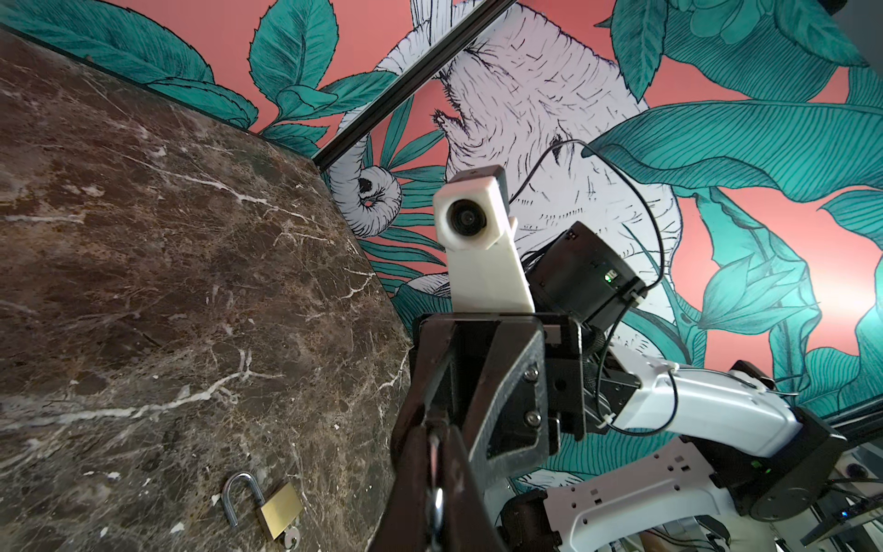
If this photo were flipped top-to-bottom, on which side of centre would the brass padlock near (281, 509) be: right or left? left
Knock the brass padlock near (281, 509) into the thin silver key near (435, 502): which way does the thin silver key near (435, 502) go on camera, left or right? right
